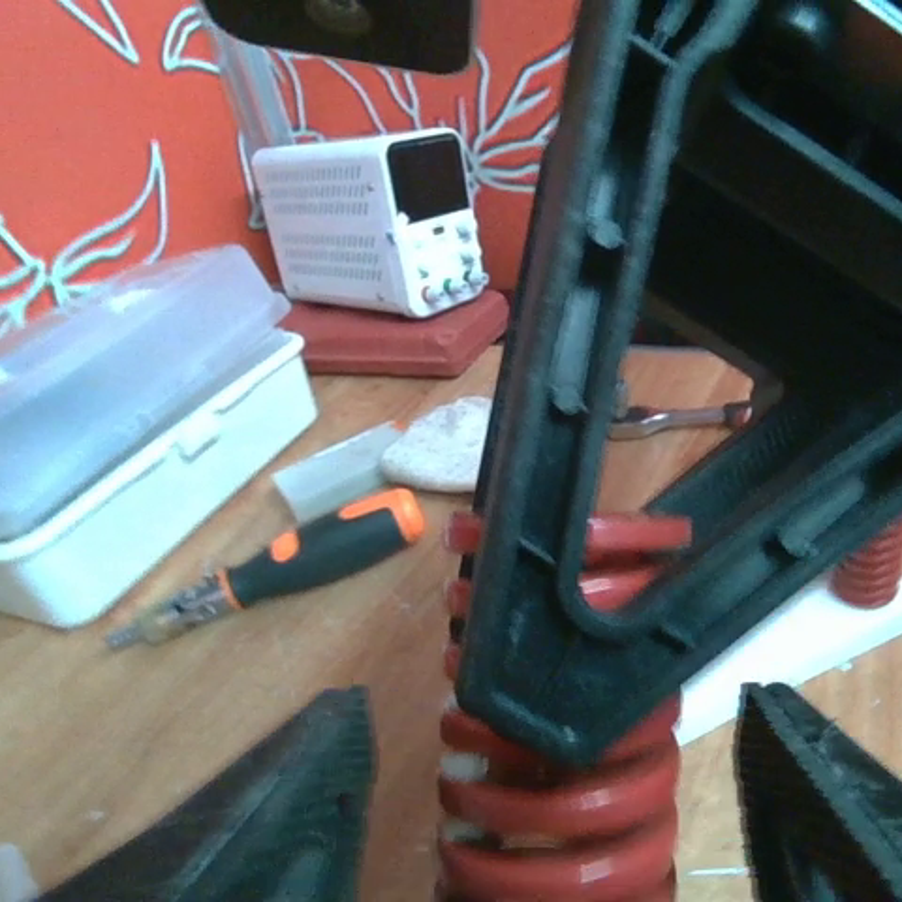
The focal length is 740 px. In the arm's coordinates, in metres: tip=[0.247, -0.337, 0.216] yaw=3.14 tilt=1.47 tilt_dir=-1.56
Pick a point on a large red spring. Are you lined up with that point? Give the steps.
Large red spring: pixel (536, 827)
Going straight down, the gripper lands: below the image
Error right in the image ≈ 0.000 m
Error up in the image ≈ -0.020 m (as if seen from straight overhead; perspective puts the point's pixel above the landing spot)
Image right, in the arm's axes = (cos(yaw), sin(yaw)) = (cos(3.14), sin(3.14)) = (-1.000, 0.002)
Image up, in the arm's axes = (-sin(yaw), cos(yaw)) = (-0.002, -1.000)
Move = error right * image right + error up * image up = 0.000 * (-1.000, 0.002) + (-0.020) * (-0.002, -1.000) = (0.000, 0.020) m
Target = tip + move = (0.247, -0.337) + (0.000, 0.020) = (0.247, -0.317) m
Distance to move = sqrt(0.000^2 + 0.020^2) = 0.02000 m
Lined up (within 0.02 m)? 0.02000 >= 0.02, so no
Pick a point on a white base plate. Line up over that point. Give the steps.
White base plate: pixel (816, 634)
Going straight down, the gripper lands: below the image
Error right in the image ≈ 0.088 m
Error up in the image ≈ 0.176 m
Image right, in the arm's axes = (cos(yaw), sin(yaw)) = (cos(3.14), sin(3.14)) = (-1.000, 0.002)
Image up, in the arm's axes = (-sin(yaw), cos(yaw)) = (-0.002, -1.000)
Move = error right * image right + error up * image up = 0.088 * (-1.000, 0.002) + 0.176 * (-0.002, -1.000) = (-0.088, -0.176) m
Target = tip + move = (0.247, -0.337) + (-0.088, -0.176) = (0.159, -0.513) m
Distance to move = sqrt((-0.088)^2 + (-0.176)^2) = 0.197 m
Already lined up (within 0.02 m)? 0.197 >= 0.02, so no
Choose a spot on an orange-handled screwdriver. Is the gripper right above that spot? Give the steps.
Orange-handled screwdriver: pixel (342, 544)
Going straight down, the gripper lands: below the image
Error right in the image ≈ -0.150 m
Error up in the image ≈ 0.269 m
Image right, in the arm's axes = (cos(yaw), sin(yaw)) = (cos(3.14), sin(3.14)) = (-1.000, 0.002)
Image up, in the arm's axes = (-sin(yaw), cos(yaw)) = (-0.002, -1.000)
Move = error right * image right + error up * image up = -0.150 * (-1.000, 0.002) + 0.269 * (-0.002, -1.000) = (0.149, -0.269) m
Target = tip + move = (0.247, -0.337) + (0.149, -0.269) = (0.396, -0.606) m
Distance to move = sqrt(0.149^2 + (-0.269)^2) = 0.308 m
Lined up (within 0.02 m)? 0.308 >= 0.02, so no
